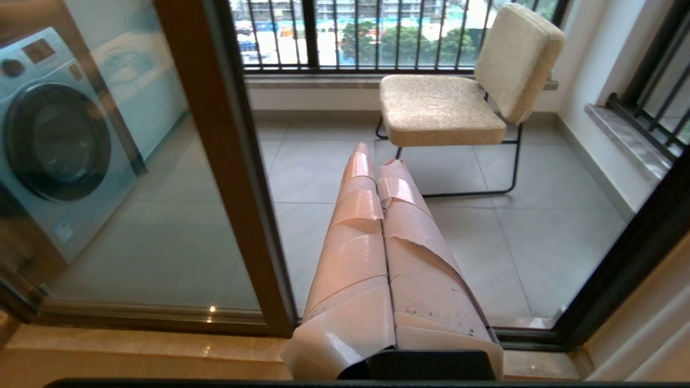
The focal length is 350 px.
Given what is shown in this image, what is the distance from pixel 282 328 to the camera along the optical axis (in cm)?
122.1

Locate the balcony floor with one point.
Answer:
(323, 177)
